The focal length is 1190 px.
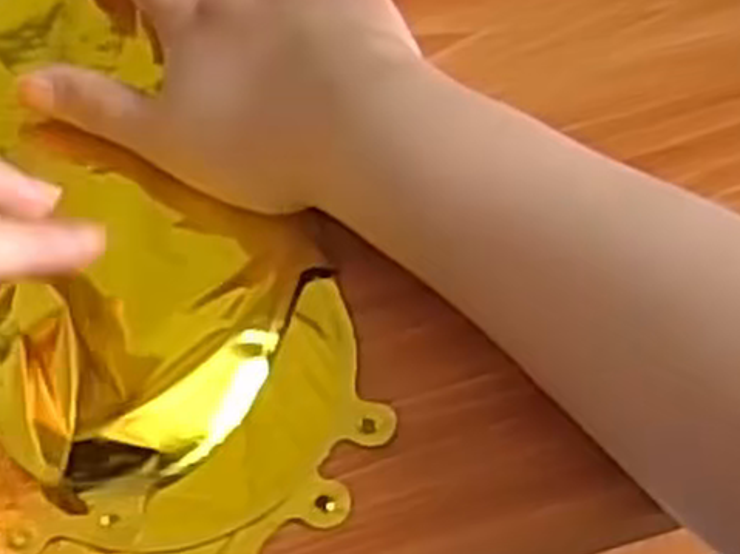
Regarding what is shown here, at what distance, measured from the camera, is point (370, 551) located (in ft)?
1.16

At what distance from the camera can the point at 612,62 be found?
1.454 feet

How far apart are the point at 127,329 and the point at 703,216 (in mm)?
192

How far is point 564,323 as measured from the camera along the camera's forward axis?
1.163 feet

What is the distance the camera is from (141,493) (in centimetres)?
37.0

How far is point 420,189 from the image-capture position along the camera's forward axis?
37.9 cm

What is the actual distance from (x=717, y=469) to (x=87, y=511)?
189 mm

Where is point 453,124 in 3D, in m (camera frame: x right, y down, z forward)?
(0.027, -0.047, 0.378)

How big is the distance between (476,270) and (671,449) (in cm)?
8.3

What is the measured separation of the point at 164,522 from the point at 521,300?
127mm

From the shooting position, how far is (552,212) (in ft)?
1.17

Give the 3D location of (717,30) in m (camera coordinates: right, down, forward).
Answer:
(0.129, -0.090, 0.438)

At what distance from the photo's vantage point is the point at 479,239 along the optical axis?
370 millimetres

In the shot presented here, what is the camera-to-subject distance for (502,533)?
0.35m

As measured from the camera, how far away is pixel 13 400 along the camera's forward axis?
1.211 ft

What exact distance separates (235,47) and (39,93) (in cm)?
7.2

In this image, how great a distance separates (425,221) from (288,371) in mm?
65

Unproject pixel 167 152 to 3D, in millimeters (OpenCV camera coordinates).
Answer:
(-66, -40, 418)
